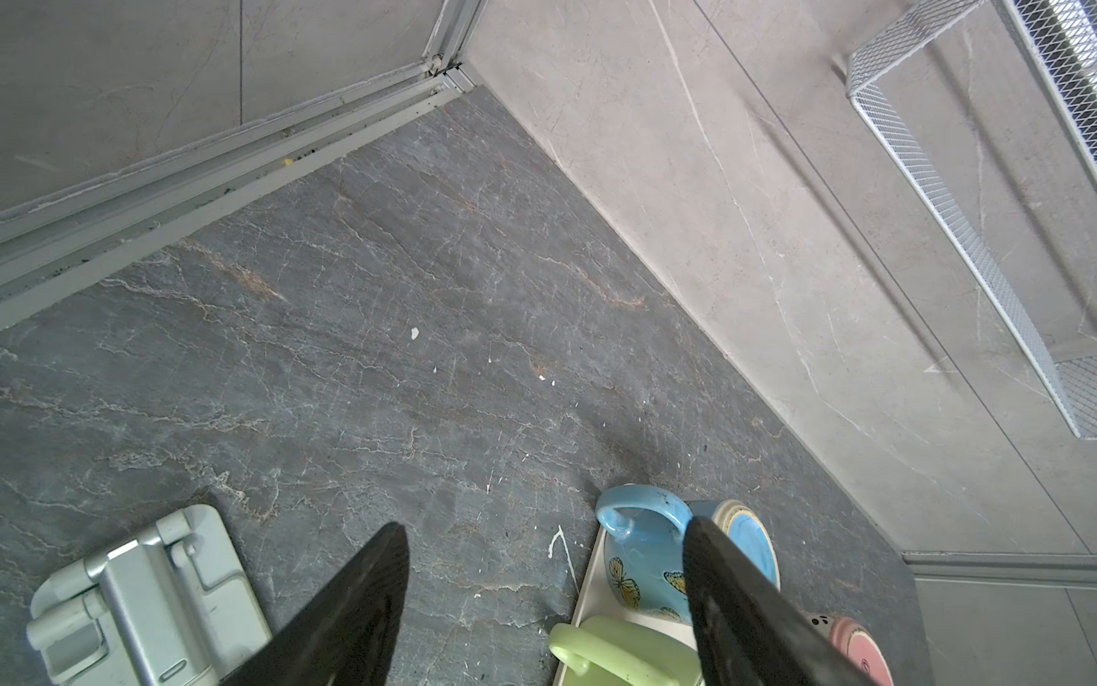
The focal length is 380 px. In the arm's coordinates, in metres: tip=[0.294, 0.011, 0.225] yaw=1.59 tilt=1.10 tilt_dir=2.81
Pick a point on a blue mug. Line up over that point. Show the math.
Blue mug: at (645, 577)
Where the gripper would land: (353, 559)
Error right in the picture ≈ 0.216 m
Error up in the picture ≈ -0.012 m
Picture right, in the arm's axes = (cos(yaw), sin(yaw)) = (cos(1.59), sin(1.59)) = (-0.019, 1.000)
Picture up, in the arm's axes = (-sin(yaw), cos(yaw)) = (-1.000, -0.019)
Move = error right × picture right + error up × picture up = 0.216 × (-0.019, 1.000) + (-0.012) × (-1.000, -0.019) = (0.008, 0.216) m
Target = tip + move = (0.294, 0.011) + (0.008, 0.216) = (0.302, 0.227) m
Distance to move = √(0.008² + 0.216²) = 0.216 m
Lined up before moving (within 0.02 m)? 0.216 ≥ 0.02, so no
